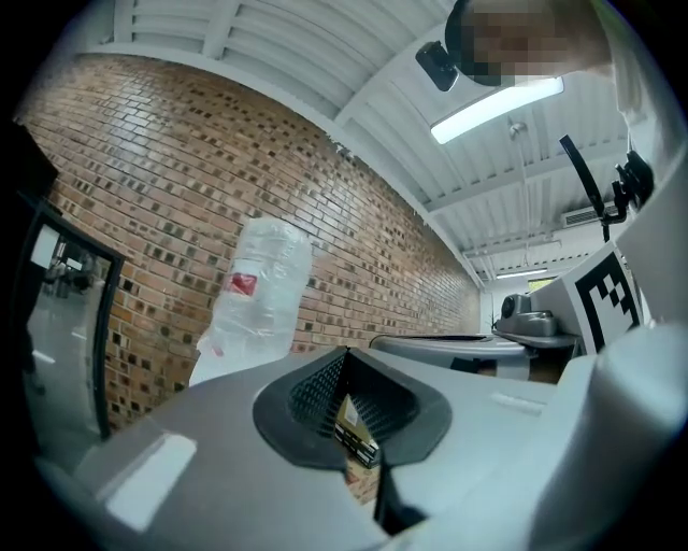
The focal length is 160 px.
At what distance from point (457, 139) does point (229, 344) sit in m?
2.274

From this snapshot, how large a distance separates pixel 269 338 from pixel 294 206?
0.735 meters

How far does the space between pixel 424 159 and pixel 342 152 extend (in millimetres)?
1039

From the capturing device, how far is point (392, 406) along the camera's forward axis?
0.064 meters

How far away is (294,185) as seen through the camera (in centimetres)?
87.1

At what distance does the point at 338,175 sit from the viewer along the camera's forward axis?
1.092 metres

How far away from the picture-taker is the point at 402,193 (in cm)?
164.3

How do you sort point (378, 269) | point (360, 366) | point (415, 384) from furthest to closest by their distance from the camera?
1. point (378, 269)
2. point (360, 366)
3. point (415, 384)

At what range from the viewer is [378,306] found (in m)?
1.170

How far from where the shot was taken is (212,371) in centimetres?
29.0

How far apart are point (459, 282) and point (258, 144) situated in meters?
3.251

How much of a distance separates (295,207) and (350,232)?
41.0 cm

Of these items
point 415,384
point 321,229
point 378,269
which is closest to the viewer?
point 415,384

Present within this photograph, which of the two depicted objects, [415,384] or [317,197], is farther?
[317,197]

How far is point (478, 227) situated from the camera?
2296mm

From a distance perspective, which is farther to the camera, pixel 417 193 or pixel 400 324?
pixel 417 193

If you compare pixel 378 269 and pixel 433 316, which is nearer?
pixel 378 269

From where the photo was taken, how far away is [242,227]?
0.681m

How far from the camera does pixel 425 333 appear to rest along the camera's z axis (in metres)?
1.558

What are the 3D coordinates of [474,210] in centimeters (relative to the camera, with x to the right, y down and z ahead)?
(195.9, -94.4, 199.9)

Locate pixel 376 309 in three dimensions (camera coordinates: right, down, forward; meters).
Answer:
(0.225, 0.269, 1.148)

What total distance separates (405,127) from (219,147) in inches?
63.66

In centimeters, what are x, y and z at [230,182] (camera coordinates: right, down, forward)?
(-57.8, -45.2, 65.1)
